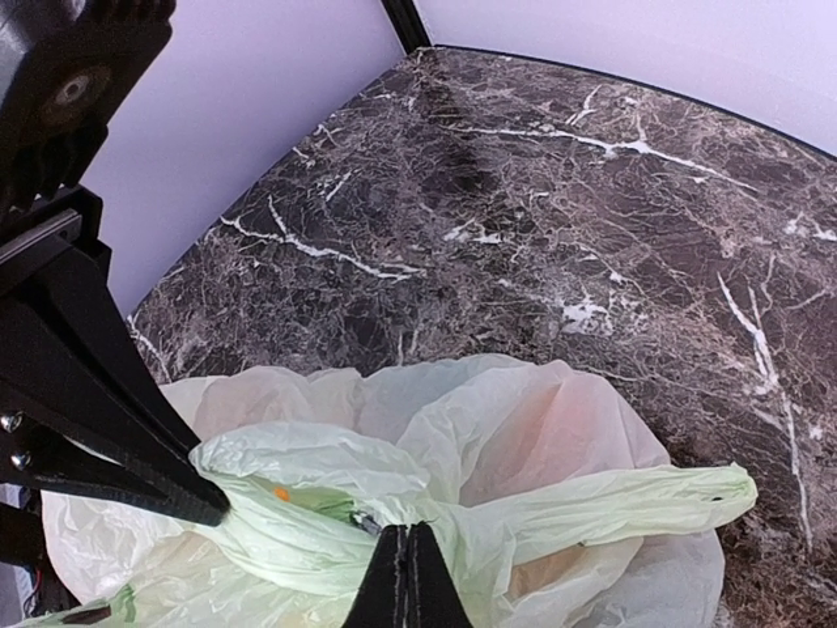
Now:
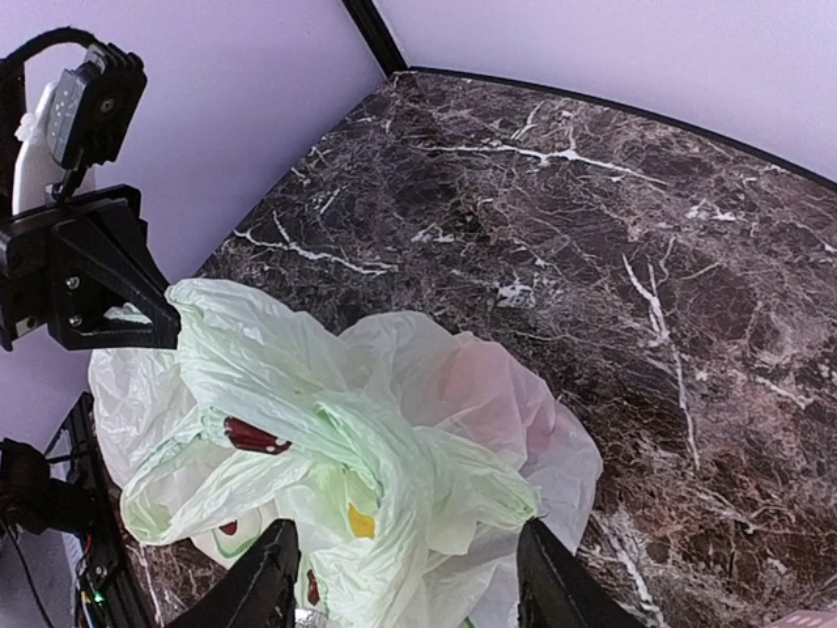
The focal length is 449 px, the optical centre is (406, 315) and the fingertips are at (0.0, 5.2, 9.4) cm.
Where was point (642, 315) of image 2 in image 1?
[746, 353]
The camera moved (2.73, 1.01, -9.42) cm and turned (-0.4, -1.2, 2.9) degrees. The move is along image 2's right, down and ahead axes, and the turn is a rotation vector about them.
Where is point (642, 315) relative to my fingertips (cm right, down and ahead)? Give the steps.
Same point in image 1: (746, 353)
Lens distortion: too large to triangulate
Estimated depth ≈ 29.3 cm
Right of the camera ≈ 17.0 cm
Down from the camera ≈ 0.1 cm
From the fingertips = (right, down, depth) - fingertips = (17.0, 0.1, 29.3) - (0.0, 5.2, 9.4) = (17.0, -5.1, 19.9) cm
Between the fingers? no
